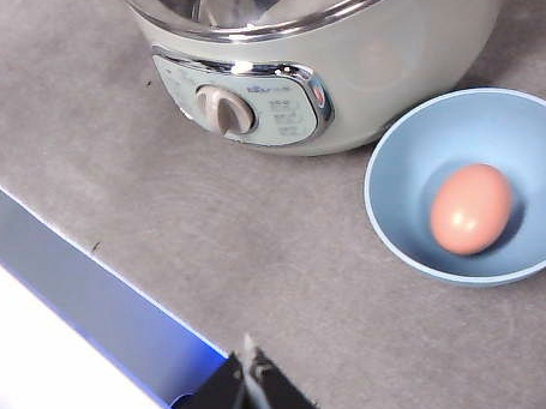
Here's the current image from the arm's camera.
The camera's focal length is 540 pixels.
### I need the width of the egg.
~4.3 centimetres

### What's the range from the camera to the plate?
~33.3 centimetres

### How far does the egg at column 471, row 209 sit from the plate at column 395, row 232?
~4.4 centimetres

